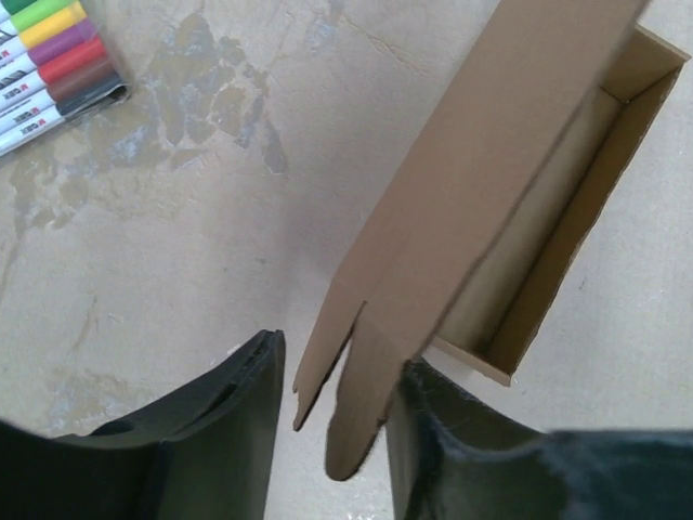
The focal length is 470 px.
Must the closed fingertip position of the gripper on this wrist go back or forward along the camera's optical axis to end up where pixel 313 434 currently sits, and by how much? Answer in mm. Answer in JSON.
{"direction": "forward", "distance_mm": 115}

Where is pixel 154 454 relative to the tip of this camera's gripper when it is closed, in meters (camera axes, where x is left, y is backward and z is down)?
(0.018, 0.093, -0.004)

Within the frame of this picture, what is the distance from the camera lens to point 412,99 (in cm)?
27.5

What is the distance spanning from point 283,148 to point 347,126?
0.04 m

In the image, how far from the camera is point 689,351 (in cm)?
25.4

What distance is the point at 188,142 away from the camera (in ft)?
0.92

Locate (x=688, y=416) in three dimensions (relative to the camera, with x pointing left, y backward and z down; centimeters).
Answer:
(-19.0, -25.1, 8.7)

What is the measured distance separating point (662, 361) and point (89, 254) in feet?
1.10

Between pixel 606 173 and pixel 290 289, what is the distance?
0.608ft

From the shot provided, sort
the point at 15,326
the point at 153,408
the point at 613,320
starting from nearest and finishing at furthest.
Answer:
the point at 153,408, the point at 613,320, the point at 15,326

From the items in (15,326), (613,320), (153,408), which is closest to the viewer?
(153,408)

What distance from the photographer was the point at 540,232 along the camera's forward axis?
0.845 ft

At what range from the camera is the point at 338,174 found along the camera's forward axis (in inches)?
10.79

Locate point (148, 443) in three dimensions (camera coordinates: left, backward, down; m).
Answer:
(0.026, -0.060, 0.024)

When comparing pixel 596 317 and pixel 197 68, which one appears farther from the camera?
pixel 197 68

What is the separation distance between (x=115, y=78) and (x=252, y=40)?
0.273 ft

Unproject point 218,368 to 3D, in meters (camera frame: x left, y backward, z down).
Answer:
(0.029, -0.107, 0.025)

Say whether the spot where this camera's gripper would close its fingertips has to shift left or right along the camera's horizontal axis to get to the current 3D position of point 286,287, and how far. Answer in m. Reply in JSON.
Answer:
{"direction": "left", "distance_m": 0.030}

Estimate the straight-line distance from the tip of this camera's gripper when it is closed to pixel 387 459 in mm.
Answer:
143

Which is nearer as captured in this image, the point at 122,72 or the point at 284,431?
the point at 284,431

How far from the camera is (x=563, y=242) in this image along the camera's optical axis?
24.7 centimetres

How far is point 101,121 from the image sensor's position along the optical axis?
285mm

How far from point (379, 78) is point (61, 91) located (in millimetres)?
187

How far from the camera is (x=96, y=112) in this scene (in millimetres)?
286

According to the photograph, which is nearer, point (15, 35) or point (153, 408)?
point (153, 408)

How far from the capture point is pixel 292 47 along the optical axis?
11.09 inches

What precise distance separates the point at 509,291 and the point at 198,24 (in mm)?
244
